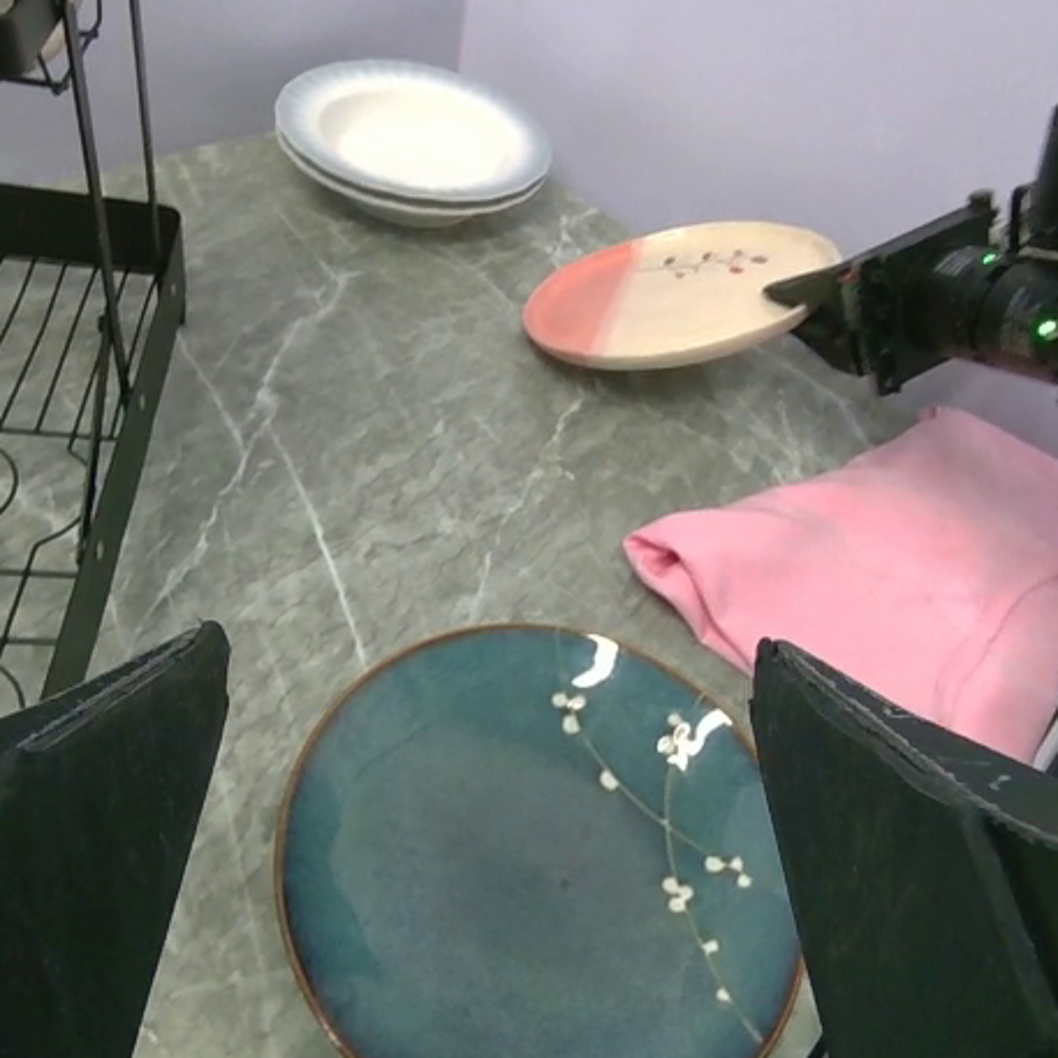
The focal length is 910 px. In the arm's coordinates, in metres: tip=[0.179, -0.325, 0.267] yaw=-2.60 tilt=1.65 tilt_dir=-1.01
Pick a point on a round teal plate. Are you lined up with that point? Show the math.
Round teal plate: pixel (540, 857)
Where the gripper would land if it went straight down: (363, 1038)
Gap right in the picture ≈ 0.065 m
Gap up in the picture ≈ 0.079 m
Picture right, in the arm's axes = (cos(yaw), sin(yaw)) = (cos(-2.60), sin(-2.60)) = (-0.857, -0.516)
Picture up, in the arm's axes = (-sin(yaw), cos(yaw)) = (0.516, -0.857)
Move = gap right * picture right + gap up * picture up = 0.065 * (-0.857, -0.516) + 0.079 * (0.516, -0.857) = (-0.015, -0.101) m
Goal = tip + move = (0.179, -0.325) + (-0.015, -0.101) = (0.164, -0.426) m
Length of the move = sqrt((-0.015)^2 + (-0.101)^2) = 0.102 m
Lined up (within 0.02 m)? 0.102 >= 0.02, so no
